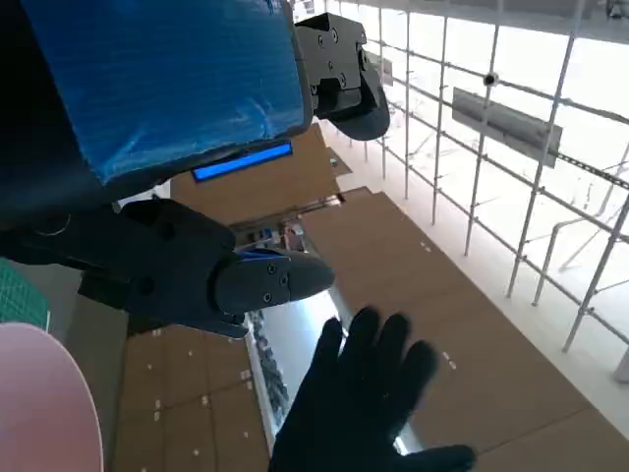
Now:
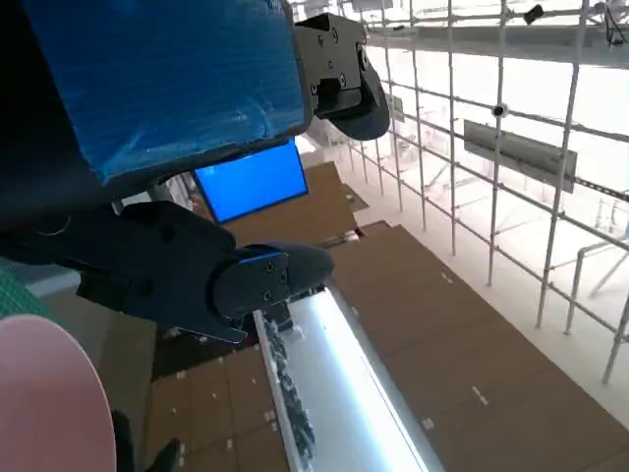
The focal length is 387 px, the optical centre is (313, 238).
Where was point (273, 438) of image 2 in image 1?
[248, 395]
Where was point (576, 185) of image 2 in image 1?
[558, 160]
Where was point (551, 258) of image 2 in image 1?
[527, 231]
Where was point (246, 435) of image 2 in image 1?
[221, 392]
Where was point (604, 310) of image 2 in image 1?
[572, 283]
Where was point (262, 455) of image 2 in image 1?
[237, 412]
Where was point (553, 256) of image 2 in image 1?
[529, 230]
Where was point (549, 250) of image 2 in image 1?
[526, 224]
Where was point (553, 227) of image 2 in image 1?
[532, 201]
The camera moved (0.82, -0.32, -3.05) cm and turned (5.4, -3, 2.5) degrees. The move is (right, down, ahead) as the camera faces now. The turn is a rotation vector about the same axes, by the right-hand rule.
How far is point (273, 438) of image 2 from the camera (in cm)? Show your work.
Match in image 1: (248, 395)
Lens distortion: small
Without the rotation = (248, 395) rotated by (-5.4, 3, -2.5) degrees = (274, 440)
Parallax in y = 440 - 438 = 2 px, too small to triangulate
Depth by eye ≈ 212.6 cm
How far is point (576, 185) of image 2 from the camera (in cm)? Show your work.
Match in image 1: (558, 160)
Lens distortion: small
Without the rotation = (558, 160) rotated by (-5.4, 3, -2.5) degrees = (580, 184)
Parallax in x = 580 - 576 = 4 px, too small to triangulate
Depth by eye ≈ 287.2 cm
